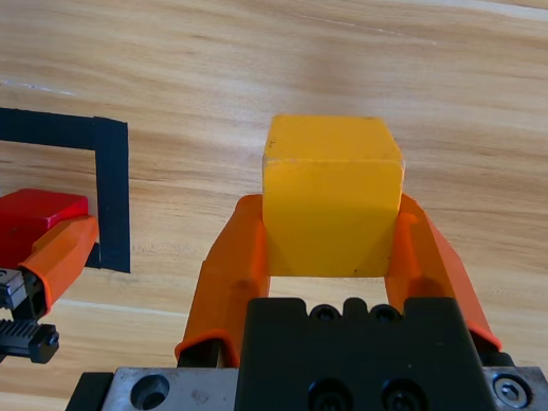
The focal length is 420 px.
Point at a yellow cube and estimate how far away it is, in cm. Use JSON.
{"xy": [332, 167], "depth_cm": 11.7}
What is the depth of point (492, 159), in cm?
24.6
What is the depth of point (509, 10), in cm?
21.7
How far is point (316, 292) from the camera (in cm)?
27.9
